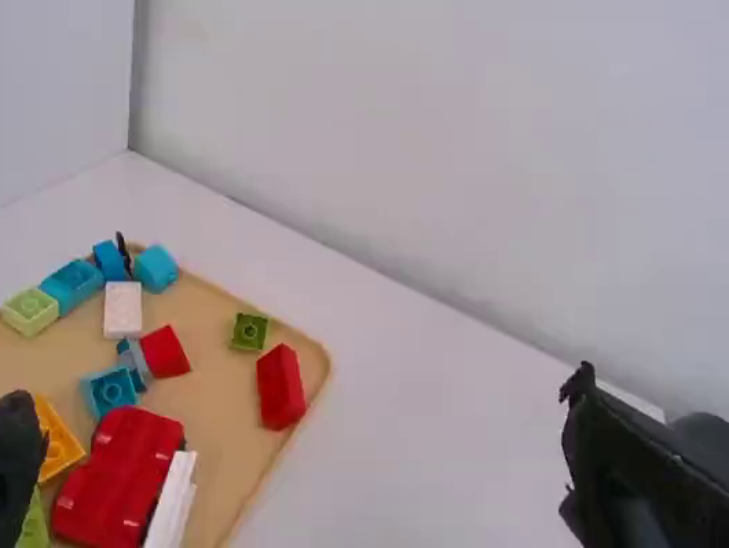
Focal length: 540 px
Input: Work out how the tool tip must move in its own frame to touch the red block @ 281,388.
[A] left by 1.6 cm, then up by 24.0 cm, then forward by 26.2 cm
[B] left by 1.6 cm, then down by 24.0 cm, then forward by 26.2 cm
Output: [B]
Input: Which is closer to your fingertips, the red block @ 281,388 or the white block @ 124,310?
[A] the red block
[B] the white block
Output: [A]
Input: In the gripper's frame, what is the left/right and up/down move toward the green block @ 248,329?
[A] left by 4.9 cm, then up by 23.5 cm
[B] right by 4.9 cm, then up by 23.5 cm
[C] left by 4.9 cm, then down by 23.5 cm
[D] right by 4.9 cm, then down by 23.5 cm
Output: [C]
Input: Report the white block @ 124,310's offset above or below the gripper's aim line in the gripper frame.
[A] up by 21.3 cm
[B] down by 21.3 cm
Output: [B]
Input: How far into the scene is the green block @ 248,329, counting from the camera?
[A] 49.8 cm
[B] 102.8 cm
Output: [A]
